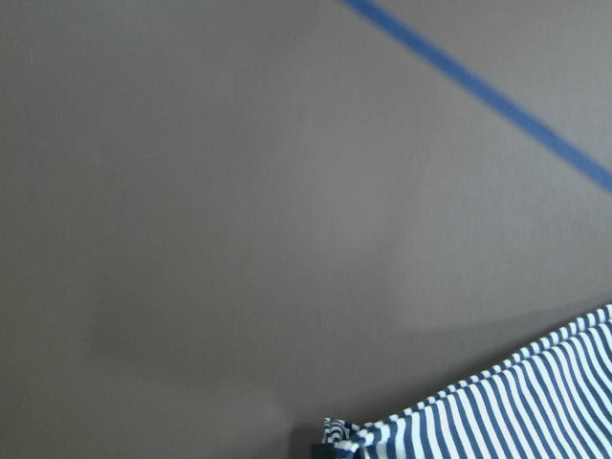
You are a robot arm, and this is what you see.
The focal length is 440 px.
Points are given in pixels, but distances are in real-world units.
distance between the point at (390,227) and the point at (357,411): 86 millimetres
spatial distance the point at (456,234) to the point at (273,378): 112 millimetres
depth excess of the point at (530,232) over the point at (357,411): 30 millimetres
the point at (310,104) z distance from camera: 225 millimetres
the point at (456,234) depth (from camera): 221 millimetres
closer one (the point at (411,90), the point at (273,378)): The point at (273,378)
